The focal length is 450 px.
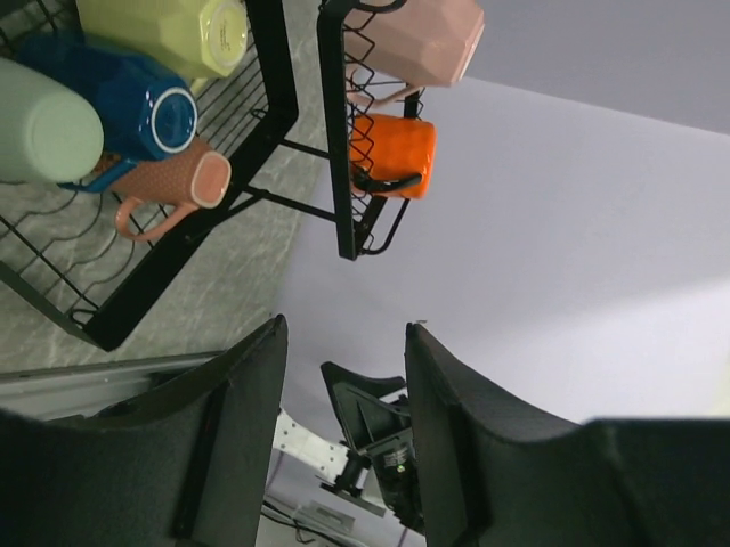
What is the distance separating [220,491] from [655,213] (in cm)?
102.1

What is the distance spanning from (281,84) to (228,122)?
0.291 feet

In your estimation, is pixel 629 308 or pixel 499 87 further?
pixel 499 87

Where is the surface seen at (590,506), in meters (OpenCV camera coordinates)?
(0.018, 0.018, 0.035)

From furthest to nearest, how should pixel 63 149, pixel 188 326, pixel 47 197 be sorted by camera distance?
pixel 188 326 → pixel 47 197 → pixel 63 149

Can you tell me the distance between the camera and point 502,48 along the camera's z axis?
33.55 inches

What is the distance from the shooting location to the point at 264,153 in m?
0.601

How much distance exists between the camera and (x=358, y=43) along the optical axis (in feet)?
1.134

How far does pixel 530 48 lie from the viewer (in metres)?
0.823

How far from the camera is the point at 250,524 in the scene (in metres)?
0.106

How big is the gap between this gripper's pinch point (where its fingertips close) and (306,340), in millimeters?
865

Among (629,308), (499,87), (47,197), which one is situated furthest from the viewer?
(499,87)

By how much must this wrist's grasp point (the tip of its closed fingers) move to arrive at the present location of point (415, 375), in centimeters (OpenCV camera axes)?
(2.0, 0.9, -3.0)

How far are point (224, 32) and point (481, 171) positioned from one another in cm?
70.6

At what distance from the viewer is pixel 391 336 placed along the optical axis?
960 millimetres

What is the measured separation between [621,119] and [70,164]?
3.223ft

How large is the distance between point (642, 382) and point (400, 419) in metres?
0.639

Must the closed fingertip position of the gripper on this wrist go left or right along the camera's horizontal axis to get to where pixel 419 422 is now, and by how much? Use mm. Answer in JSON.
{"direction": "right", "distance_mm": 20}

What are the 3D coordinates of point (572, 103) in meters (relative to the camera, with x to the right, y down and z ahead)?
(0.437, -0.363, 0.927)

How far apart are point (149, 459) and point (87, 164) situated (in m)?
0.280

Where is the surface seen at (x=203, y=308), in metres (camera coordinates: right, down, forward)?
(-0.251, 0.050, 0.700)

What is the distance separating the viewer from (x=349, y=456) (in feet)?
2.584

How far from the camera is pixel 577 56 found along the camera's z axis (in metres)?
0.802

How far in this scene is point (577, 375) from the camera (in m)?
0.900

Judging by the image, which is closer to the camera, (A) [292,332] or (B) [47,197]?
(B) [47,197]

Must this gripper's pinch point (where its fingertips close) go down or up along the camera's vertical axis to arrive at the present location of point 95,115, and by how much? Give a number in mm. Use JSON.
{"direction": "up", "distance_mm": 117}

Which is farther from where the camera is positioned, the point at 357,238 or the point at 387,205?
the point at 387,205
